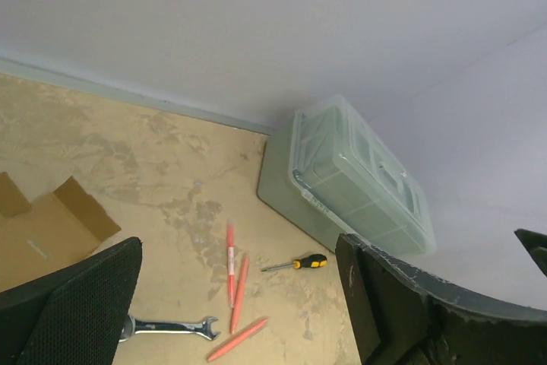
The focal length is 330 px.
Input: How far do I shift left or right to line up with the wrench? No need to be exact.
Output: 15 centimetres to the left
Input: I want to know the distance between the gripper fingertips and the cardboard seen at 6,239. No need to be exact.
Output: approx. 34 centimetres
Input: How far does the hand have to reach forward to get level with the wrench? No need to be exact.
Output: approx. 6 centimetres
